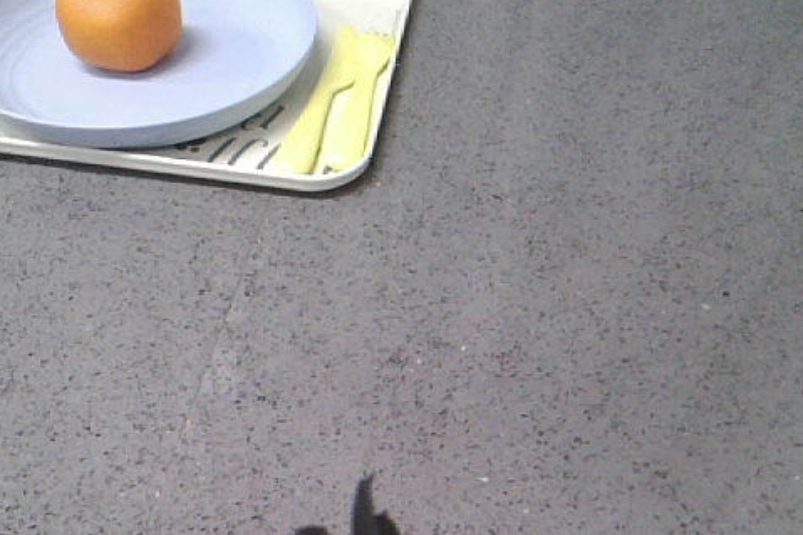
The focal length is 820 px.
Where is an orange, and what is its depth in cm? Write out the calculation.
Location: (119, 24)
Edge pixels: (59, 25), (181, 25)
Size in pixels = 181 - 59 = 122 px
Real size ≈ 7.2 cm
Depth = focal length · real size / size in pixels = 820 · 7.2 / 122 = 48.4 cm
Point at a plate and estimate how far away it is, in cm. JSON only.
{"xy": [245, 44], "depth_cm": 55.5}
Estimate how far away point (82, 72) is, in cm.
53.0
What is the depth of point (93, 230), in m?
0.43
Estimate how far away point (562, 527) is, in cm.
32.2
